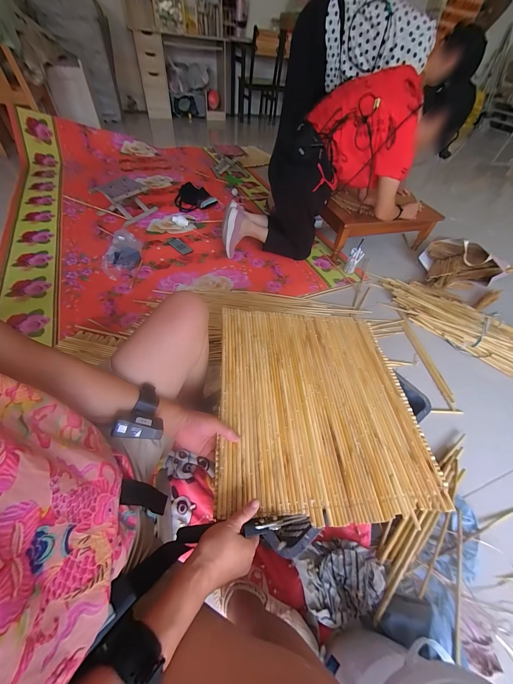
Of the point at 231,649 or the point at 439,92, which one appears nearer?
the point at 231,649

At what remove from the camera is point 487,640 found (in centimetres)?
56.9

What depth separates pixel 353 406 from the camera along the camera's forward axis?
559 mm

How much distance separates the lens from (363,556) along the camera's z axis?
0.604 m

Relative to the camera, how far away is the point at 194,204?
71.23 inches

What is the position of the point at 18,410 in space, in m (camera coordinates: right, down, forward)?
(-0.227, 0.065, 0.236)

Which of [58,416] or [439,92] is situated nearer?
[58,416]

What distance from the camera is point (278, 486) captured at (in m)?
0.434

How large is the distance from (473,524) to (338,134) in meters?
1.380

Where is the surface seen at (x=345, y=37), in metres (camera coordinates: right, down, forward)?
(0.404, -1.391, 1.129)

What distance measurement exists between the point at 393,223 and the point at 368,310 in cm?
56.4

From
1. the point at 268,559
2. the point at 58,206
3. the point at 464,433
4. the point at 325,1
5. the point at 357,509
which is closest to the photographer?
the point at 357,509

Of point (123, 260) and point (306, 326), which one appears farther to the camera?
point (123, 260)

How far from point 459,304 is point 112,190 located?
2.019 m

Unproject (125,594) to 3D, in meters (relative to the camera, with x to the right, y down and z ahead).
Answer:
(-0.148, 0.285, 0.279)

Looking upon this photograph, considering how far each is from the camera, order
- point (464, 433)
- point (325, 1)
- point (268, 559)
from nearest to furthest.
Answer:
point (268, 559)
point (464, 433)
point (325, 1)

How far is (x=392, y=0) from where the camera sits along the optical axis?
3.292 feet

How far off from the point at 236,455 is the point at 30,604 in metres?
0.293

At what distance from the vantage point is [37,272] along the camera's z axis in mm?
1224

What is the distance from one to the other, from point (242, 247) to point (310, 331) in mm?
998

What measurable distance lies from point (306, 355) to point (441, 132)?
1.240m

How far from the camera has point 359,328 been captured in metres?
0.723

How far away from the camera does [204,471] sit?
0.721 m
